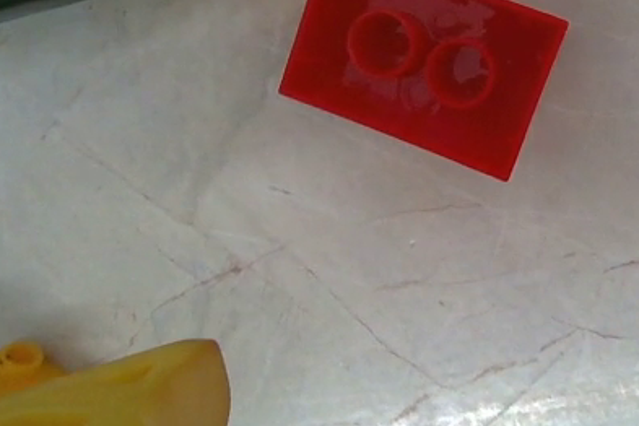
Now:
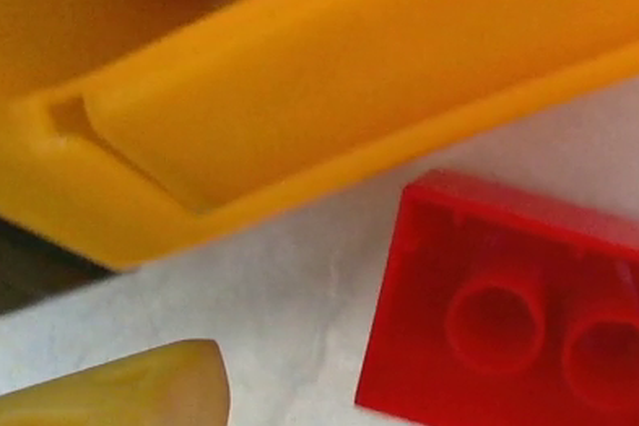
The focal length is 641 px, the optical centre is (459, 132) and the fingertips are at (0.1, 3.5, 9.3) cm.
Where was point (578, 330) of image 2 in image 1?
[438, 48]
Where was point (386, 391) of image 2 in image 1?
[302, 85]
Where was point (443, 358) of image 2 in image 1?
[343, 65]
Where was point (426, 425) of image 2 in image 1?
[331, 113]
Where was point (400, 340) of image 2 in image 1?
[314, 47]
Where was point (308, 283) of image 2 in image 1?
[256, 39]
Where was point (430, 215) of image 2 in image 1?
out of view
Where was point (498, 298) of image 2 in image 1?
[386, 27]
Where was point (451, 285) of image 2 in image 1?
[354, 14]
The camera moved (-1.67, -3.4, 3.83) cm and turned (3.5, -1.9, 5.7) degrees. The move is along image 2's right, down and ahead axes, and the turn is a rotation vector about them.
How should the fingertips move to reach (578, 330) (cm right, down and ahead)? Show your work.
In image 1: (438, 48)
Lens distortion: small
With the camera's turn undone = (438, 48) rotated by (-3.5, 1.9, -5.7) degrees = (453, 89)
Parallax in y = 89 − 330 = -241 px
Pixels from centre = 89 − 132 = -43 px
Depth = (focal length × move down − pixels from centre × move ahead) / parallax = (641 × (-3.4) − (-43) × 3.83) / (-241) = (-2179.4 − (-164.69)) / (-241) = -2014.71 / (-241) = 8.4 cm
Right of the camera = (x − centre x) × depth / focal length = (578 − 459) × 8.4 / 641 = 1.6 cm
Down from the camera = (y − centre y) × depth / focal length = (330 − 132) × 8.4 / 641 = 2.6 cm
Offset = (right, down, depth) − fingertips = (1.6, 2.6, 8.4) − (0.1, 3.5, 9.3) = (1.5, -0.9, -0.9) cm
Is that point where the fingertips would close? maybe
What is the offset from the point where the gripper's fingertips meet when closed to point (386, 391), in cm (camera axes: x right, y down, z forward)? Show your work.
In image 1: (302, 85)
Lens distortion: small
With the camera's turn undone = (302, 85) rotated by (-3.5, 1.9, -5.7) degrees = (323, 139)
Parallax in y = 139 − 391 = -252 px
Pixels from centre = 139 − 132 = 7 px
Depth = (focal length × move down − pixels from centre × move ahead) / parallax = (641 × (-3.4) − 7 × 3.83) / (-252) = (-2179.4 − 26.81) / (-252) = -2206.21 / (-252) = 8.8 cm
Right of the camera = (x − centre x) × depth / focal length = (386 − 459) × 8.8 / 641 = -1.0 cm
Down from the camera = (y − centre y) × depth / focal length = (391 − 132) × 8.8 / 641 = 3.6 cm
Offset = (right, down, depth) − fingertips = (-1.0, 3.6, 8.8) − (0.1, 3.5, 9.3) = (-1.1, 0.1, -0.5) cm
Is that point where the fingertips would close? yes
